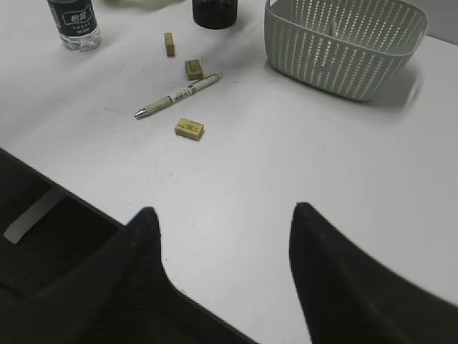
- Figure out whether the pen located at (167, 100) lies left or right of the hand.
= left
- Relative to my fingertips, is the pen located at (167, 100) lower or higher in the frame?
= Higher
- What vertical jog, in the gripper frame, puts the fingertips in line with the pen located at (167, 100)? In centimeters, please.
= down 5.2
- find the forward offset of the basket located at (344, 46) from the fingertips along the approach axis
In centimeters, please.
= 35.1
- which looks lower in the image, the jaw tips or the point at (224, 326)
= The point at (224, 326)
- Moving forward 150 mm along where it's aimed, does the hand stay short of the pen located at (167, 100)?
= Yes
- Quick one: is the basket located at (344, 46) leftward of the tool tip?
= No
